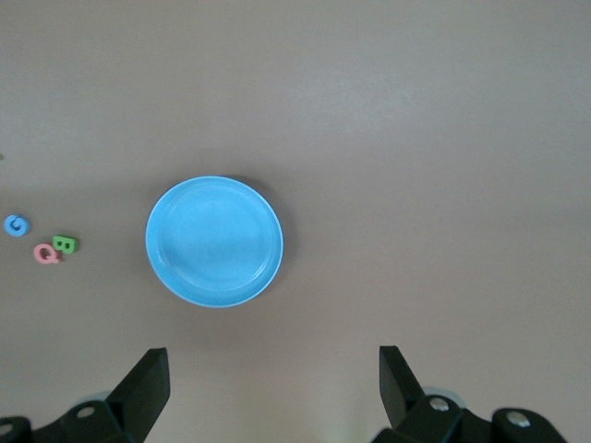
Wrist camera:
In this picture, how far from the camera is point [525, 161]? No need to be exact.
Somewhere near 51 centimetres.
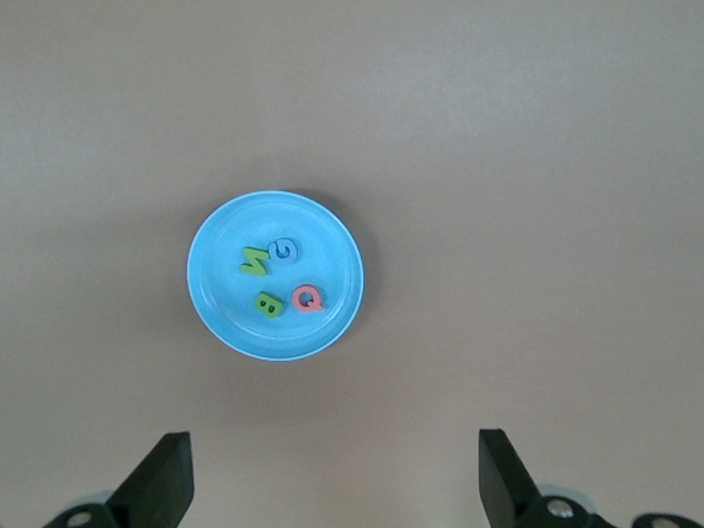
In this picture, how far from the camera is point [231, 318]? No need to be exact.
Somewhere near 58 centimetres.
